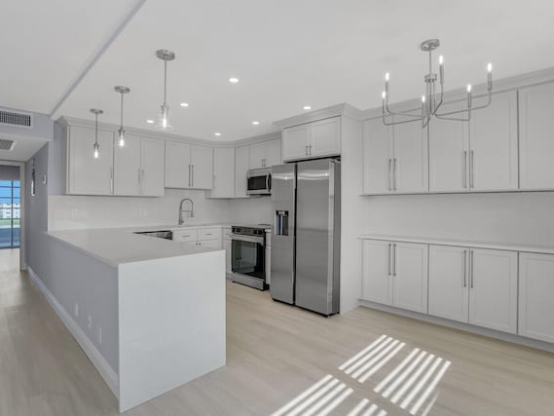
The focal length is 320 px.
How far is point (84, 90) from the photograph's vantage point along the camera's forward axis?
313 centimetres

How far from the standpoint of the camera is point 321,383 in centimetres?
227

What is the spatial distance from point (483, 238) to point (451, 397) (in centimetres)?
186

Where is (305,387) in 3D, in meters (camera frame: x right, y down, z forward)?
(0.20, 1.27, 2.22)

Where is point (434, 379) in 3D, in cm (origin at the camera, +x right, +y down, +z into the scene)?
(117, 127, 231)

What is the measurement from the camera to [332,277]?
144 inches

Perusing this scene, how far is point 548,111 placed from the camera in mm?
2767

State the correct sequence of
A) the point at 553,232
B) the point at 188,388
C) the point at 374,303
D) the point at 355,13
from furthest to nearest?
the point at 374,303
the point at 553,232
the point at 188,388
the point at 355,13

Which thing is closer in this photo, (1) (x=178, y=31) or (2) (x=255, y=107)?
(1) (x=178, y=31)

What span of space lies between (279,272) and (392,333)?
1.55 meters

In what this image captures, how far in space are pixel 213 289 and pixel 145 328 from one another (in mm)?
554

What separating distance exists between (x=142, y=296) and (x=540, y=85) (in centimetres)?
372

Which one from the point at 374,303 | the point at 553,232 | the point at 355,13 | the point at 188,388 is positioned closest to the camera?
the point at 355,13

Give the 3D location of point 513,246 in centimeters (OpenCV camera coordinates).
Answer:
(222, 37, 293)

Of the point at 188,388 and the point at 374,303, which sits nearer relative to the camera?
the point at 188,388

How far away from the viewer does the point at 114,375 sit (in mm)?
2125

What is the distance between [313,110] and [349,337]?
2.54 meters

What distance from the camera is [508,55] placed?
237cm

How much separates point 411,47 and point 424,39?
0.12m

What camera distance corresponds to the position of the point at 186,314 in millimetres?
2301

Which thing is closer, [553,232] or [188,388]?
[188,388]

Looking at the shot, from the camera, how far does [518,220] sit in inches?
123

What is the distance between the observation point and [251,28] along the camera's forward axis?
202 centimetres
